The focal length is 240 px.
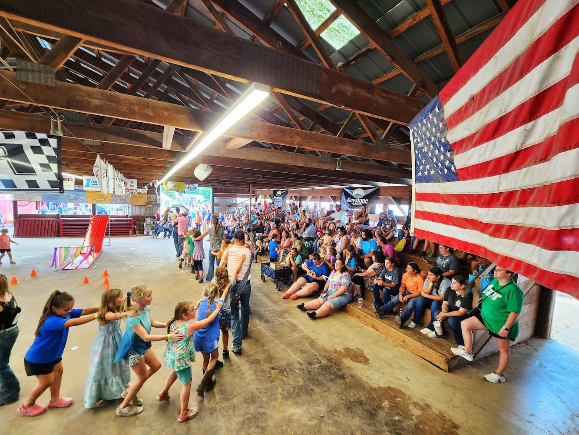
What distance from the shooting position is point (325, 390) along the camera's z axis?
3306mm

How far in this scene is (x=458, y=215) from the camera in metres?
2.17

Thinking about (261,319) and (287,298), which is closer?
(261,319)

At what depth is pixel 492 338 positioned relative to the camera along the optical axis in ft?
14.3

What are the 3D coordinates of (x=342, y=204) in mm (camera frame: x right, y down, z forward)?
(2952, -710, 13538)

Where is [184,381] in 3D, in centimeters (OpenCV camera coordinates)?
(-118, 184, 274)

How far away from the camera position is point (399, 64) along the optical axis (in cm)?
365

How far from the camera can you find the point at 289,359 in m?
3.96

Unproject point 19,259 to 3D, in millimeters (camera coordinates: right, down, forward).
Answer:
(-10813, 1677, 9739)

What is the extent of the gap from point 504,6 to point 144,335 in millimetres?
5556

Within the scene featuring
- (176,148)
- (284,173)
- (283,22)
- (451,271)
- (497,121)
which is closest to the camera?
(497,121)

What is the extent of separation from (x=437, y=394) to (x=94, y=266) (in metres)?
10.9

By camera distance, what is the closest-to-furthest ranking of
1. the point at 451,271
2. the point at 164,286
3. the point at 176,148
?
the point at 451,271 → the point at 176,148 → the point at 164,286

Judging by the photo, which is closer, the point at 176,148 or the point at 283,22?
the point at 283,22

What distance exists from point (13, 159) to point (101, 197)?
12.2 metres

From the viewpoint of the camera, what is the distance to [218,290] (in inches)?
128

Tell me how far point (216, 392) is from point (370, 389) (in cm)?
210

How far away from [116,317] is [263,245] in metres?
8.24

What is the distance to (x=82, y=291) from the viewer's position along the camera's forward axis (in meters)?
6.59

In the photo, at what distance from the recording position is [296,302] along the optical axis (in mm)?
6258

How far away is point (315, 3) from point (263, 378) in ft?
17.6

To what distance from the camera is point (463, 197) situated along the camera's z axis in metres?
2.09
